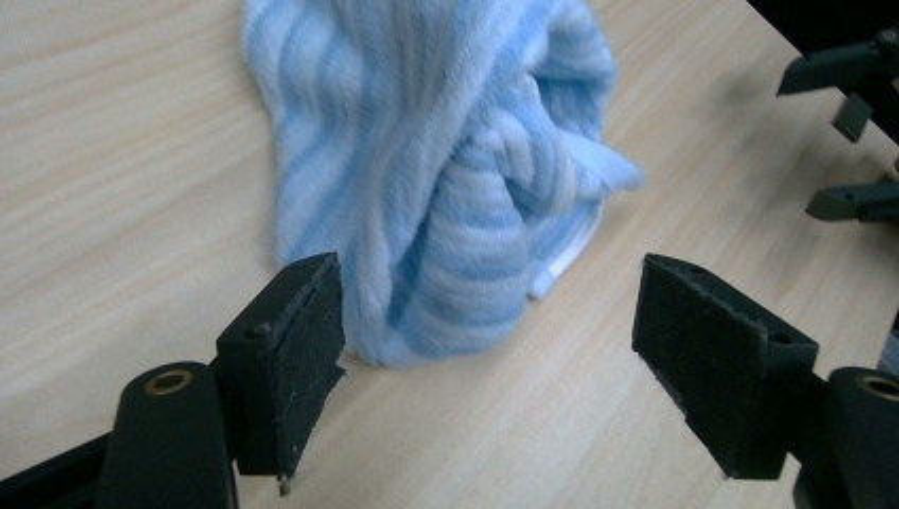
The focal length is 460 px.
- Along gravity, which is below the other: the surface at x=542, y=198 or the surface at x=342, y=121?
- the surface at x=342, y=121
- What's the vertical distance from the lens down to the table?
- about 181 millimeters
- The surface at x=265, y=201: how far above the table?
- about 0 millimeters
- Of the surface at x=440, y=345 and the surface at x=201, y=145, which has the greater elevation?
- the surface at x=440, y=345
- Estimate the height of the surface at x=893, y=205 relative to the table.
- about 55 millimeters
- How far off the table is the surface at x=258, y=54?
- about 21 millimeters
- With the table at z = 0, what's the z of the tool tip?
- about 79 millimeters
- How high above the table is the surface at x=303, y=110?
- about 17 millimeters
